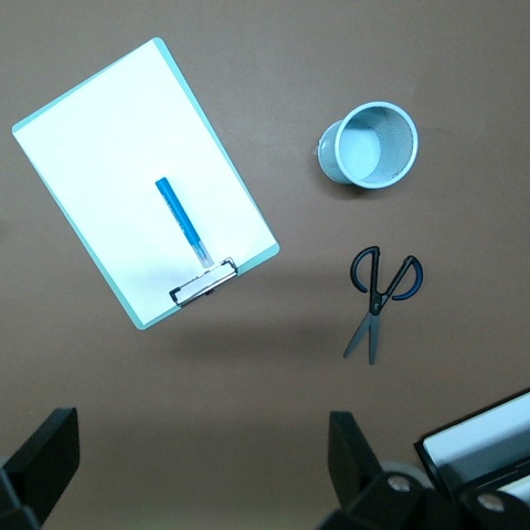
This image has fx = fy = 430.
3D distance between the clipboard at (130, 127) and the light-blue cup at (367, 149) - 301 mm
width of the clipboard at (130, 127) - 222 mm
